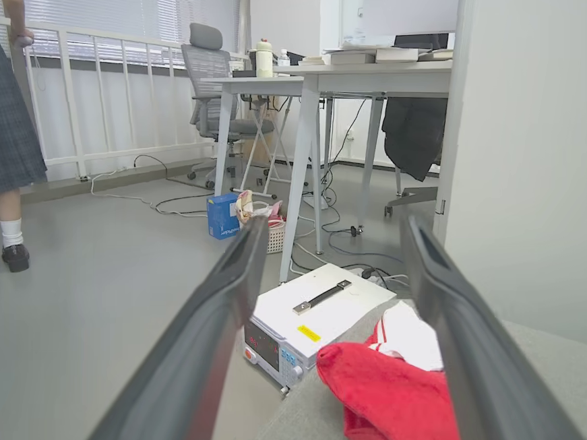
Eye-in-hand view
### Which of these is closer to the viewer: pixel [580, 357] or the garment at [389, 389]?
the garment at [389, 389]

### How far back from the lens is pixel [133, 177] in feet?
9.2ft

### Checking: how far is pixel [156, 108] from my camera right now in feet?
9.3ft

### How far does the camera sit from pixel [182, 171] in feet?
10.0ft

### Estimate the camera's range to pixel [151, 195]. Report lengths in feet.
8.3ft

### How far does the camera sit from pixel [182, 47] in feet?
7.6ft

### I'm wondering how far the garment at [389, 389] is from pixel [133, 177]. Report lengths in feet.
9.6ft

